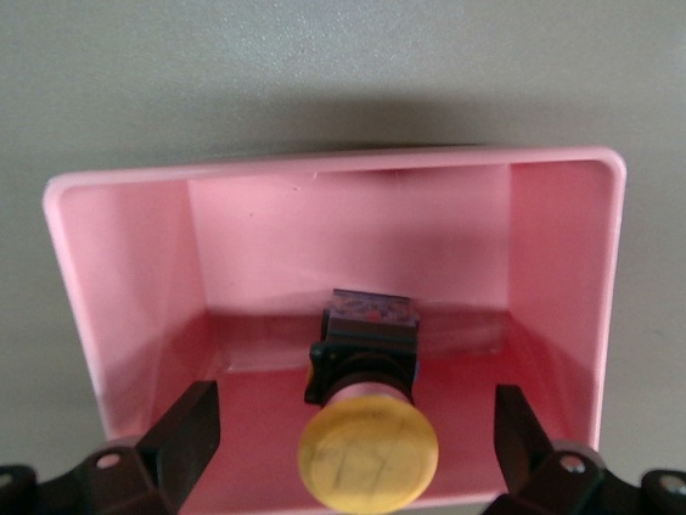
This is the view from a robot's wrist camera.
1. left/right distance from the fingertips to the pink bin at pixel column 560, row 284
right: 67 mm
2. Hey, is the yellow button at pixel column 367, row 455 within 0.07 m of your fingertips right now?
yes
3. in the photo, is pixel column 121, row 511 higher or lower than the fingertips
lower
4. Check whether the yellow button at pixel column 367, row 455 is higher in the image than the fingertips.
no
